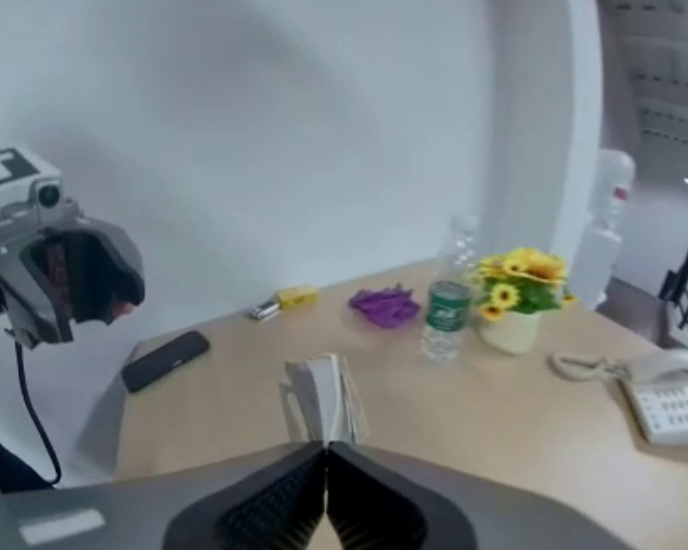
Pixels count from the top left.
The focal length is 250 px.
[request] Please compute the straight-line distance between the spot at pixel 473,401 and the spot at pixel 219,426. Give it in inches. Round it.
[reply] 14
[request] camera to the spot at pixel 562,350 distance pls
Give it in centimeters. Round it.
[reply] 39
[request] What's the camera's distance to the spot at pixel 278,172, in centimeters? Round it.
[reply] 55
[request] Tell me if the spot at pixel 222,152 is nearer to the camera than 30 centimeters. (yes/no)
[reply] No
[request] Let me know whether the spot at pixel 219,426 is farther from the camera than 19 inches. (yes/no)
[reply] No
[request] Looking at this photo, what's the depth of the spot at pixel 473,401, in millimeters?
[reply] 312
